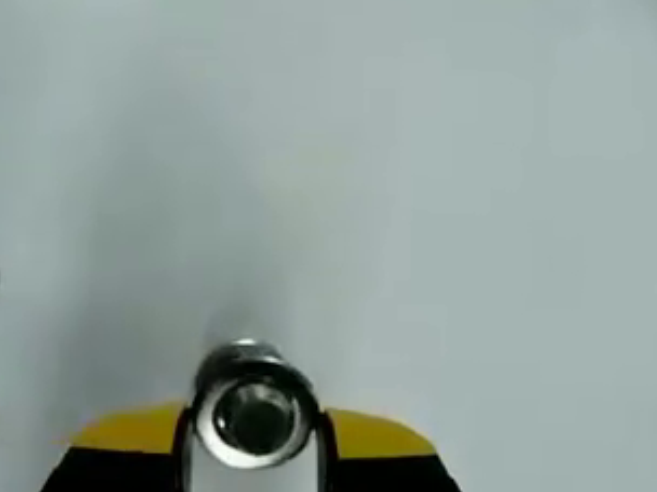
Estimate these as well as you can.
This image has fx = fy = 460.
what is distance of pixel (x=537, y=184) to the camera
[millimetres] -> In camera coordinates, pixel (x=537, y=184) has a depth of 226 mm.
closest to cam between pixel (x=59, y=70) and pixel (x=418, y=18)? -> In the comparison between pixel (x=59, y=70) and pixel (x=418, y=18), the closer to the camera is pixel (x=59, y=70).
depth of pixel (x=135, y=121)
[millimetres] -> The depth of pixel (x=135, y=121) is 176 mm.
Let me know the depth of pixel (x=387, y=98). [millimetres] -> From where the picture was taken, pixel (x=387, y=98) is about 207 mm away.
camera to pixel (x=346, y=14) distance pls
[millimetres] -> In this image, the depth of pixel (x=346, y=14) is roughly 206 mm.
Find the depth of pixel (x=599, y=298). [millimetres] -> The z-distance from the camera to pixel (x=599, y=298) is 233 mm.
